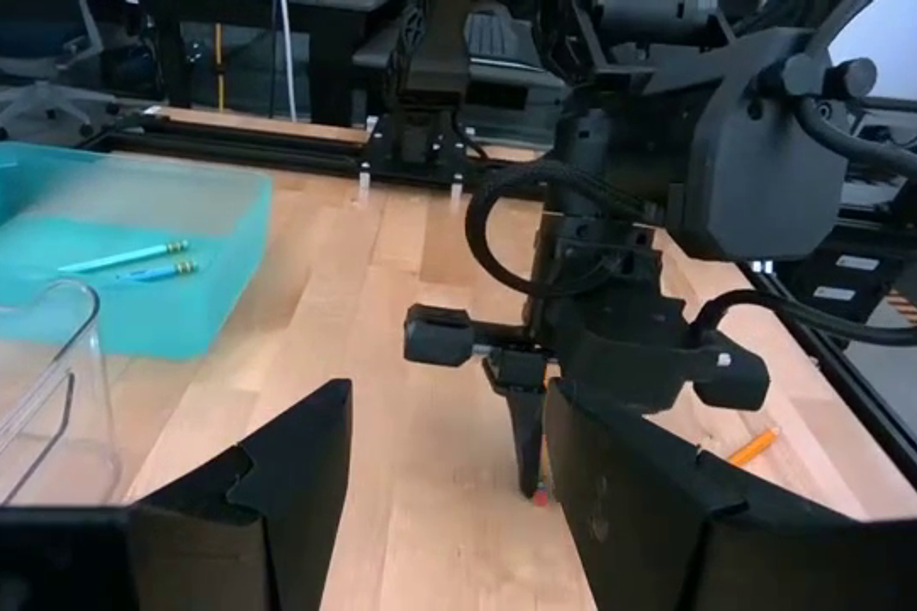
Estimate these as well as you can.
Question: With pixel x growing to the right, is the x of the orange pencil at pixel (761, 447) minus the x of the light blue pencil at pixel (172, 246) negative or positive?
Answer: positive

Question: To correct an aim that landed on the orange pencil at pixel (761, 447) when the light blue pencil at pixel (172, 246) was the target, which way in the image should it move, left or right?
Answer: left

